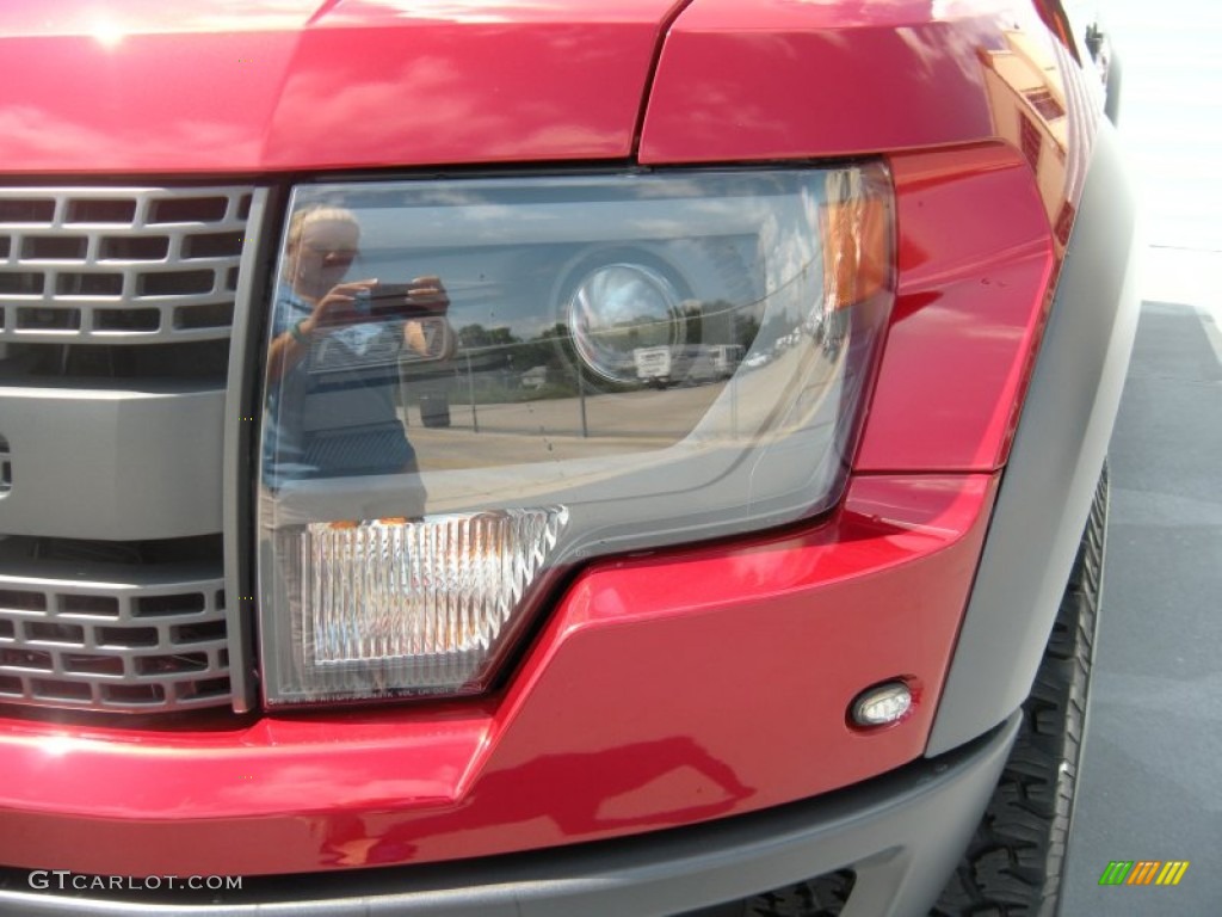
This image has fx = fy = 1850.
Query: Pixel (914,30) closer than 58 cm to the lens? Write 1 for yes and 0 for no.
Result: 0
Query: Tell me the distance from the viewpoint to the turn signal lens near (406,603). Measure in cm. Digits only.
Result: 122.4
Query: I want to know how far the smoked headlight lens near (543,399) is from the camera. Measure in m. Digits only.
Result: 1.219
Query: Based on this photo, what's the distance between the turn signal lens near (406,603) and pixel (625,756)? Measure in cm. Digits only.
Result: 17.6
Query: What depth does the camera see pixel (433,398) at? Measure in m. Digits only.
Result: 1.216
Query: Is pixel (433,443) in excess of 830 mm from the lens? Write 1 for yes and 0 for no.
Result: 1
